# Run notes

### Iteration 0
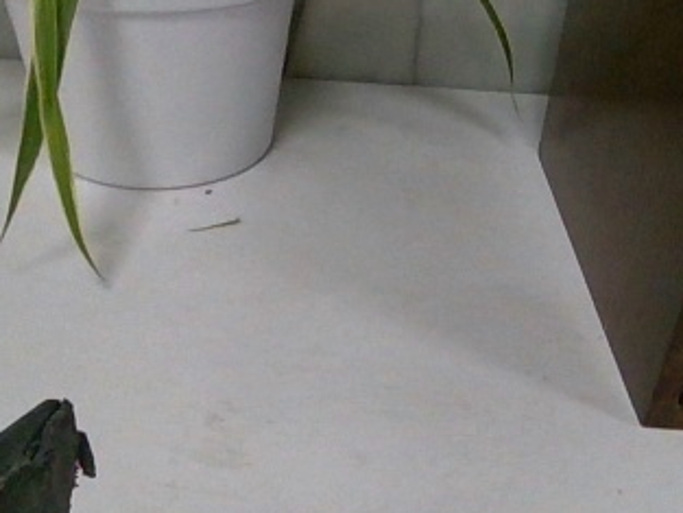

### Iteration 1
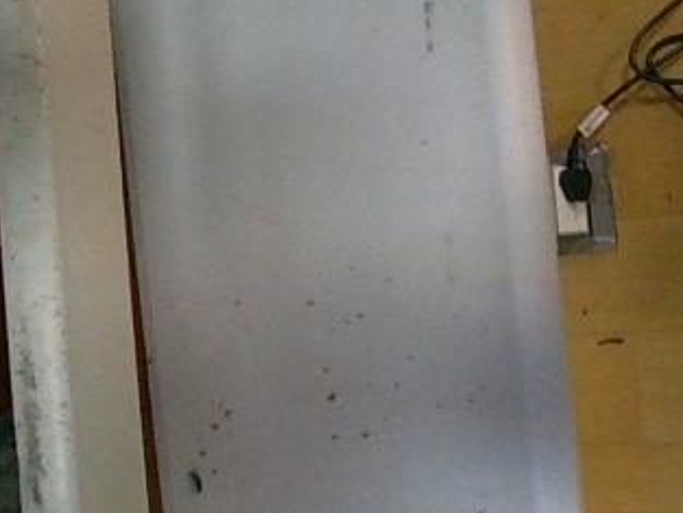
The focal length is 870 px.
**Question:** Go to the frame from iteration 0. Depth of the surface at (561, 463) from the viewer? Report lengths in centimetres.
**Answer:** 34.2

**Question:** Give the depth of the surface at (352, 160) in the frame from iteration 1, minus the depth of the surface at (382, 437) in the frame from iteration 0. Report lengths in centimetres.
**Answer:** -9.8

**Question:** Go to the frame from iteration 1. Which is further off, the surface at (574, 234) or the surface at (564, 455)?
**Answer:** surface at (574, 234)

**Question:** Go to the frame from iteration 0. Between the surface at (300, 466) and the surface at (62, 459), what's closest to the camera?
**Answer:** surface at (62, 459)

